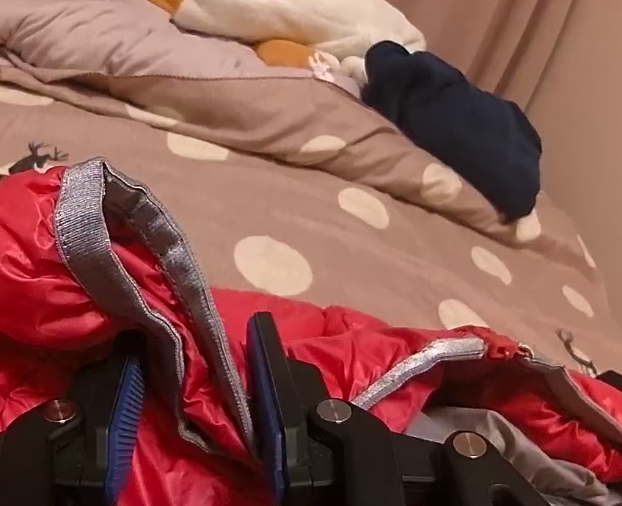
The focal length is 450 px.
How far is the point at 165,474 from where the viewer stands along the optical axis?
3.81 inches

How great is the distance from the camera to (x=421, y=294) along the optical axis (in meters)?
0.439

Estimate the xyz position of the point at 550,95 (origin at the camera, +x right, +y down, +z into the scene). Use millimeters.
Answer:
(910, -532, 1425)

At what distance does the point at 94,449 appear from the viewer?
69mm

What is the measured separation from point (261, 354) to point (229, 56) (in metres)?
0.477

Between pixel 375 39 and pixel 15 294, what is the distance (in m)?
0.750

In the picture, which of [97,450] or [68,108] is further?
[68,108]

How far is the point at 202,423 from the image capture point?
9.7cm

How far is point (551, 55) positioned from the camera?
1418 millimetres

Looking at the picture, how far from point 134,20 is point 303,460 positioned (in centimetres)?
56.4

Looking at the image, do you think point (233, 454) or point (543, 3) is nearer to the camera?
point (233, 454)

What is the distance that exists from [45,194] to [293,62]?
2.024 ft

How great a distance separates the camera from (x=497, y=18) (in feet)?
4.313

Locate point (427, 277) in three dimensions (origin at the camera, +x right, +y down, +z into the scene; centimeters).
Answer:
(12.3, 2.7, 46.7)

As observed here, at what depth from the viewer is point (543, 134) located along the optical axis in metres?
1.438

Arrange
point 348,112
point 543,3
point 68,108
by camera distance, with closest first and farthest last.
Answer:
point 68,108 → point 348,112 → point 543,3

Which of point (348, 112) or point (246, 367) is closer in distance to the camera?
point (246, 367)

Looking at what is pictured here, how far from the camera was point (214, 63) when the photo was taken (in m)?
0.474

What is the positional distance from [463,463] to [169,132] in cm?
46.0

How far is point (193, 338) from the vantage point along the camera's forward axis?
0.322 feet

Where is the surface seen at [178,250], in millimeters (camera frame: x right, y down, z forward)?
(-29, 0, 95)

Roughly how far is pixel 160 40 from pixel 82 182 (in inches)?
18.27

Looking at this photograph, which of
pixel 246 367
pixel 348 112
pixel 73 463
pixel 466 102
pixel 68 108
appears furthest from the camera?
pixel 466 102
